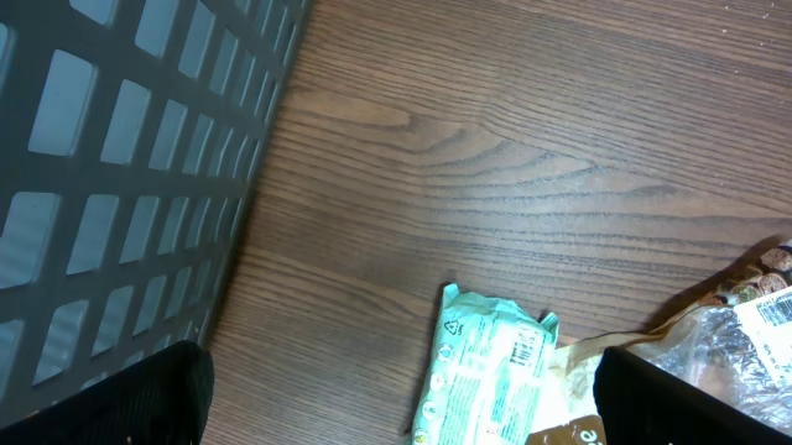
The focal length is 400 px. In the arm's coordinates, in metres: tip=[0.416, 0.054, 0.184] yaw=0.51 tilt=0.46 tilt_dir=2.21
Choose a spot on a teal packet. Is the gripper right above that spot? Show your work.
Teal packet: pixel (493, 346)
Going straight down, the gripper lands at: (413, 272)
Error right in the image ≈ 0.052 m
Error up in the image ≈ -0.045 m
Image right, in the arm's axes = (cos(yaw), sin(yaw)) = (cos(0.51), sin(0.51)) = (0.873, 0.488)
Image up, in the arm's axes = (-sin(yaw), cos(yaw)) = (-0.488, 0.873)
Move = error right × image right + error up × image up = 0.052 × (0.873, 0.488) + (-0.045) × (-0.488, 0.873) = (0.067, -0.014) m
Target = tip + move = (0.416, 0.054) + (0.067, -0.014) = (0.483, 0.040) m
Distance to move = √(0.067² + (-0.014)²) = 0.068 m
Lined up (within 0.02 m)? 0.068 ≥ 0.02, so no
